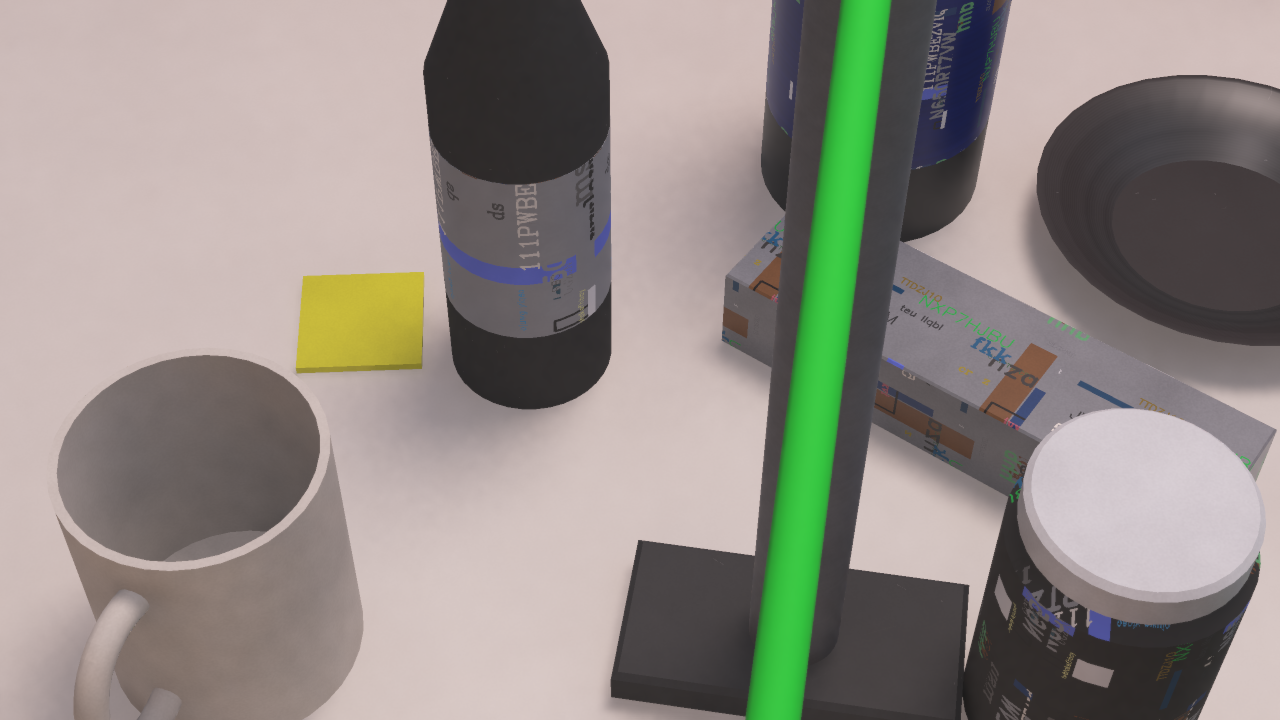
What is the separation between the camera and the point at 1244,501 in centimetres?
54.8

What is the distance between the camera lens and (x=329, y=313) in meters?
0.742

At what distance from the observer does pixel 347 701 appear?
0.638 meters

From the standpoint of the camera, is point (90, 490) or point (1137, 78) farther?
point (1137, 78)

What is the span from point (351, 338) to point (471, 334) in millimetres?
62

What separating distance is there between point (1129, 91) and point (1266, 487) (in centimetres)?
18.7

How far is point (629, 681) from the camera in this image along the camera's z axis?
2.060ft

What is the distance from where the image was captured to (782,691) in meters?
0.292

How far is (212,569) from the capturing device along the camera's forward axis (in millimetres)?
556

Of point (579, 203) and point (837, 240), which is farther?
point (579, 203)

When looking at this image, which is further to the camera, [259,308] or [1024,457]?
[259,308]

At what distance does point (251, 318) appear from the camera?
2.442ft

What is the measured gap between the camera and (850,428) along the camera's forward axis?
1.765 ft

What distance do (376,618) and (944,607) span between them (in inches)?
7.44

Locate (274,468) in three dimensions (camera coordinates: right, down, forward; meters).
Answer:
(-0.120, 0.036, 0.645)

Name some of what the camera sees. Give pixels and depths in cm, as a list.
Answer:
- jar (1116,574): 53.2 cm

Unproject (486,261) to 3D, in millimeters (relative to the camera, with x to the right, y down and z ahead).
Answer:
(-52, -33, 660)

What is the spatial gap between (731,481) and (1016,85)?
245mm
